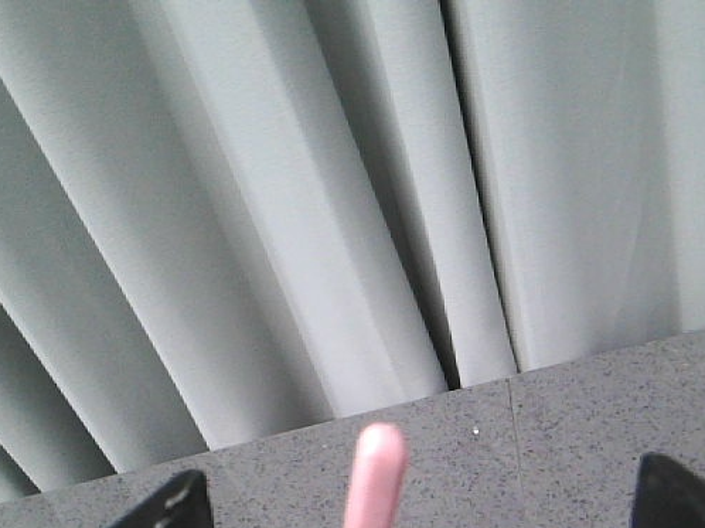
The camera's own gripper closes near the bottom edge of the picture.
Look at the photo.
Figure out the three-component gripper-frame offset to the pale pink chopstick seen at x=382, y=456. Use centimetres.
Left: 0.8cm, up: 1.6cm and back: 0.8cm
